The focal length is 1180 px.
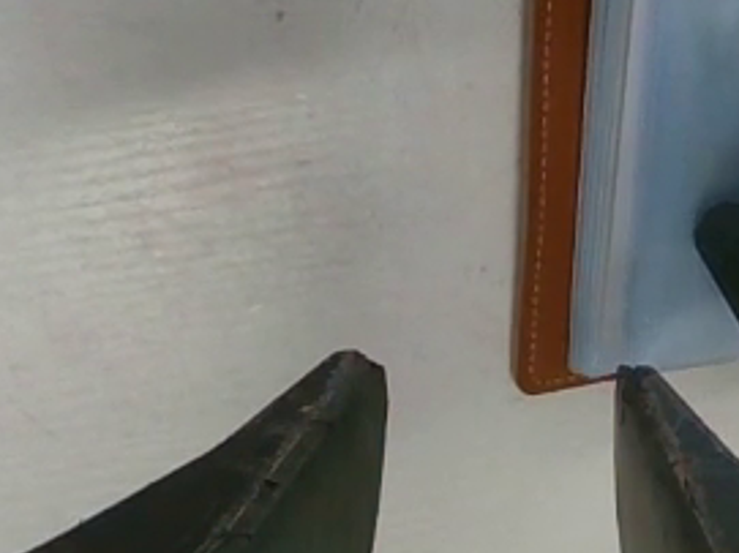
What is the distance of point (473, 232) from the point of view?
0.254 metres

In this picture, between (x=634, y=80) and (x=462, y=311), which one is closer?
(x=634, y=80)

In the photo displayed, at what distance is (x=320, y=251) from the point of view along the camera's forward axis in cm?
24.7

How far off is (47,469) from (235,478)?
0.524 feet

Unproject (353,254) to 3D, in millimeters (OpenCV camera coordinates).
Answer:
(-2, -5, 250)

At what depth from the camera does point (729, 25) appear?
236 millimetres

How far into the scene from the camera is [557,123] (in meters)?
0.246

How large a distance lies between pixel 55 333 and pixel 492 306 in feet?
0.298

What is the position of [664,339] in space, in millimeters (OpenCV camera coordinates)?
(67, 14, 262)

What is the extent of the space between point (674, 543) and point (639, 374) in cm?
5.1

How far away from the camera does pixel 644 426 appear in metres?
0.115

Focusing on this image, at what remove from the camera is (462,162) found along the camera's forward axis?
24.7 cm

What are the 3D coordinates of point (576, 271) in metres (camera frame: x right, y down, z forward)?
(0.047, -0.001, 0.260)

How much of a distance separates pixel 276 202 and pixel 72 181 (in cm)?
3.9

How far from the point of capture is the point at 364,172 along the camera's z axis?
243 millimetres

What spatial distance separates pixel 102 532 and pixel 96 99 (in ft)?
0.475

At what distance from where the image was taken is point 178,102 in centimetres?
22.8

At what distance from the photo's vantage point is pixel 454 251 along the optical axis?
0.836ft

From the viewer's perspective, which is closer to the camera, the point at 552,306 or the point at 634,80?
the point at 634,80

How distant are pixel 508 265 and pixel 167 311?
73 mm
